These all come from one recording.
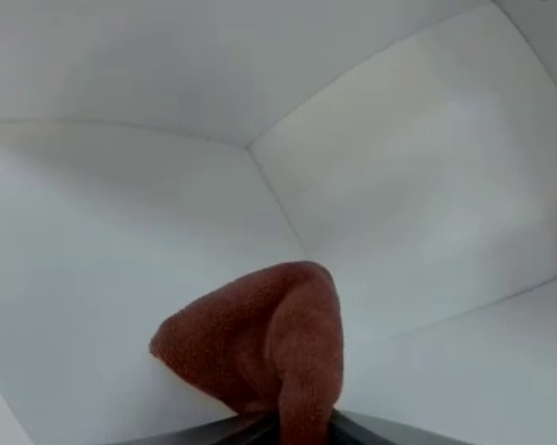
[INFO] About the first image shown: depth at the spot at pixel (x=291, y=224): 10.0 in
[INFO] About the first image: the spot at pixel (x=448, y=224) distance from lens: 7.2 in
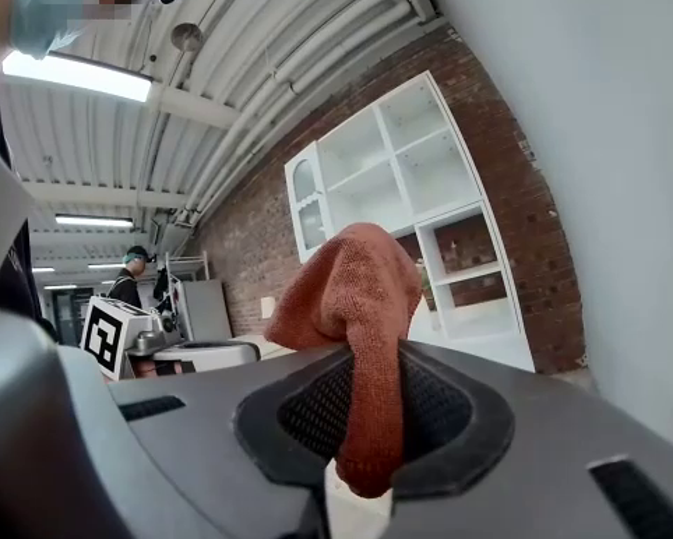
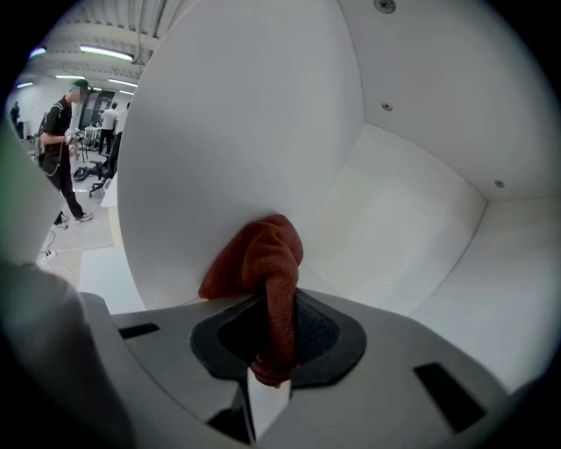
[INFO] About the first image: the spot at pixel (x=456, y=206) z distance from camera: 7.1 in
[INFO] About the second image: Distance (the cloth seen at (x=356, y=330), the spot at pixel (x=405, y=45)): 71.8 in
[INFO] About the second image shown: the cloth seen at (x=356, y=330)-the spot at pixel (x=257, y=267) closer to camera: the cloth seen at (x=356, y=330)
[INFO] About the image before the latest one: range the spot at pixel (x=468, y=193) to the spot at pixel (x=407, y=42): 48.8 in
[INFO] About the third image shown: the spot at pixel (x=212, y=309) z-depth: 2.6 in
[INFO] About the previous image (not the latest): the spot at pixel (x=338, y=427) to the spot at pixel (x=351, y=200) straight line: 48.3 in
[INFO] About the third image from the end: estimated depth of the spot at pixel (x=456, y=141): 6.9 in
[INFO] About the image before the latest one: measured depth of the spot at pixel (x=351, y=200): 47.9 in
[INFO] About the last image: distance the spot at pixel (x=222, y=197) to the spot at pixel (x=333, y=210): 7.3 in
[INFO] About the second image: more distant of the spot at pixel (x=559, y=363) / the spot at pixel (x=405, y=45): the spot at pixel (x=405, y=45)
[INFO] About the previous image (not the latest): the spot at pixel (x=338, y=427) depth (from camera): 3.7 in
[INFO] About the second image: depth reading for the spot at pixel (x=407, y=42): 35.7 in
